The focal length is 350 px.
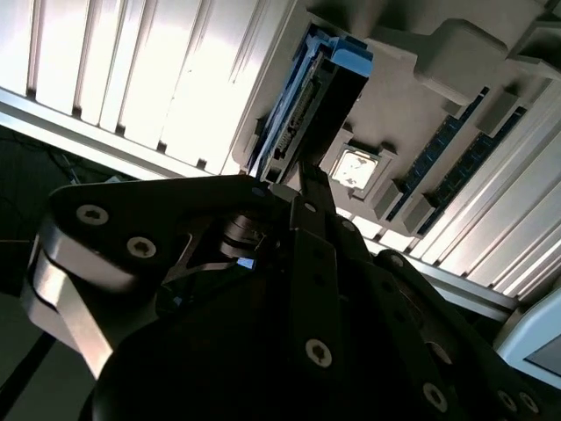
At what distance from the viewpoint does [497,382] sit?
8.4 centimetres

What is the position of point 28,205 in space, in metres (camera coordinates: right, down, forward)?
(-0.967, -0.020, 1.313)

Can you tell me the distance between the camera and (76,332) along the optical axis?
0.243 ft

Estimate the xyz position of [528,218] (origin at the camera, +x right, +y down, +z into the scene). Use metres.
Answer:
(0.257, 0.008, 0.358)

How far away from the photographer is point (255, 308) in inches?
3.10

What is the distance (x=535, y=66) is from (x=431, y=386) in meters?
0.281

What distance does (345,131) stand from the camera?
11.69 inches

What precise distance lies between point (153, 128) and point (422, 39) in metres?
0.239

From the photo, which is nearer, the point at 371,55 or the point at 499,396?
the point at 499,396

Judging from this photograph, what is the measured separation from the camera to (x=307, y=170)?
15.3cm

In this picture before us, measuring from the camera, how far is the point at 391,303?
8.8cm

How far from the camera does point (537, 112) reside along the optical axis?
30.4 cm

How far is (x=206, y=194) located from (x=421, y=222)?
0.276m

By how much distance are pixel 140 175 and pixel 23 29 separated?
0.481ft

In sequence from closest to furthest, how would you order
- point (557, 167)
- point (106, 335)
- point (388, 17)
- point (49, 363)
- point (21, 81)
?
1. point (106, 335)
2. point (388, 17)
3. point (21, 81)
4. point (557, 167)
5. point (49, 363)

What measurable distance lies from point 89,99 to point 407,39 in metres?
0.266

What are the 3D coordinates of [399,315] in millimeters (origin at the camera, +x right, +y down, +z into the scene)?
(29, 26, 84)

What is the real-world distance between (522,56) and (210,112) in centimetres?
25.3

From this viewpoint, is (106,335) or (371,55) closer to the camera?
(106,335)

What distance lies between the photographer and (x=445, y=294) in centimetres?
41.7

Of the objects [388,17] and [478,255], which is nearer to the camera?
[388,17]

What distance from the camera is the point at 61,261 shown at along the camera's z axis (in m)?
0.072

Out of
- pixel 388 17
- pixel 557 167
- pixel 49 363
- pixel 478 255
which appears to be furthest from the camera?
pixel 49 363
